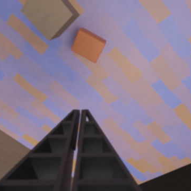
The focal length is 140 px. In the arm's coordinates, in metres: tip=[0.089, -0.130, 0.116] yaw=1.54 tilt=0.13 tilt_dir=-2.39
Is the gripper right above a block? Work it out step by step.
Block: pixel (88, 44)
Going straight down, the gripper lands at: (97, 57)
Offset right in the image ≈ -0.010 m
Offset up in the image ≈ 0.024 m
Image right, in the arm's axes = (cos(yaw), sin(yaw)) = (cos(1.54), sin(1.54)) = (0.031, 1.000)
Image up, in the arm's axes = (-sin(yaw), cos(yaw)) = (-1.000, 0.031)
Move = offset right × image right + offset up × image up = -0.010 × (0.031, 1.000) + 0.024 × (-1.000, 0.031) = (-0.024, -0.009) m
Goal = tip + move = (0.089, -0.130) + (-0.024, -0.009) = (0.065, -0.139) m
Distance to move = √((-0.024)² + (-0.009)²) = 0.026 m
Lined up (within 0.02 m)? 0.026 ≥ 0.02, so no
